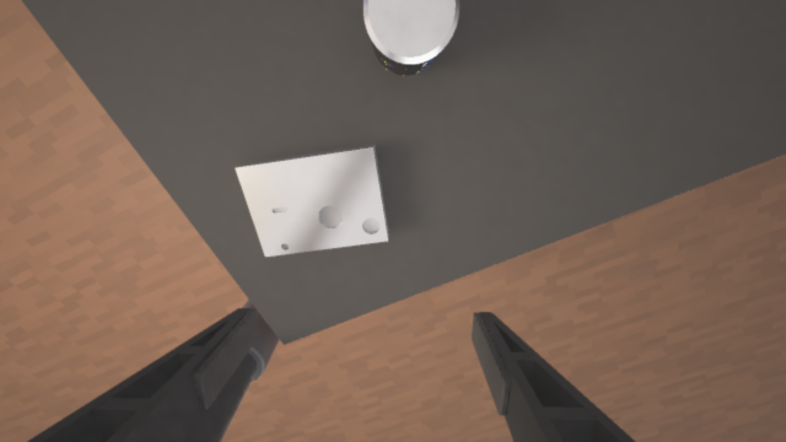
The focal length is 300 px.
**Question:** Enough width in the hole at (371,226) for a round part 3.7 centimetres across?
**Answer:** no

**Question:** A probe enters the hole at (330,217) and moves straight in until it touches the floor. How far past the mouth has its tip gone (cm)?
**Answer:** 0.6

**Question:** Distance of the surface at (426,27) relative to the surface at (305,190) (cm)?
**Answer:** 21.3

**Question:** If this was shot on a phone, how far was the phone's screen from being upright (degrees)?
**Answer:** 69

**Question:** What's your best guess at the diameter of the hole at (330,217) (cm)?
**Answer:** 3.0

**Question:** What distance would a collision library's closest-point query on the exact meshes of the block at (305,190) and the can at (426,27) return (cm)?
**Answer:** 8.2

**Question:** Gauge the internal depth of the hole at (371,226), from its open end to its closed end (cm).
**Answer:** 0.9

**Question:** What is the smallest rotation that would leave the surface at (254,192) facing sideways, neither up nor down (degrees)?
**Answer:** 90

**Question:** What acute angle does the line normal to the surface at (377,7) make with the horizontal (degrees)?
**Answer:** 90

